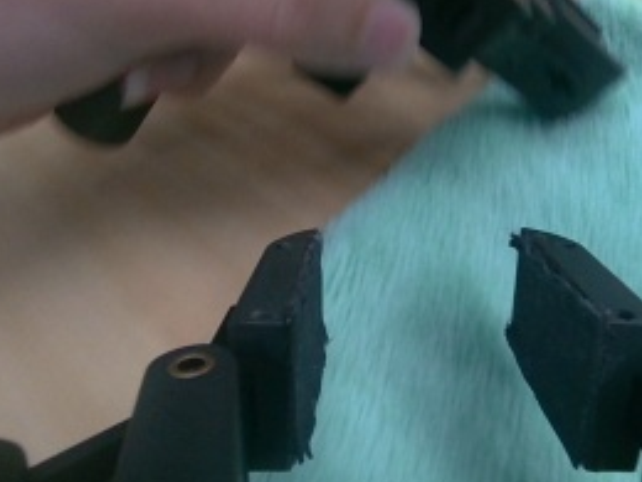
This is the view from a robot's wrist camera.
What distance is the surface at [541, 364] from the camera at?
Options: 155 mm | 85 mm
85 mm

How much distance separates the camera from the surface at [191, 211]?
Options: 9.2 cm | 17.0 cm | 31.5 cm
17.0 cm

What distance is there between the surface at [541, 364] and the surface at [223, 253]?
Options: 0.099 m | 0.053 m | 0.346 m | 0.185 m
0.099 m

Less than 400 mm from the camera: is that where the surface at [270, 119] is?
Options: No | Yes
Yes

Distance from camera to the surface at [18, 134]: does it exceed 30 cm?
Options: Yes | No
No

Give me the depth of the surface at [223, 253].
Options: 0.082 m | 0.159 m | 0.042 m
0.159 m

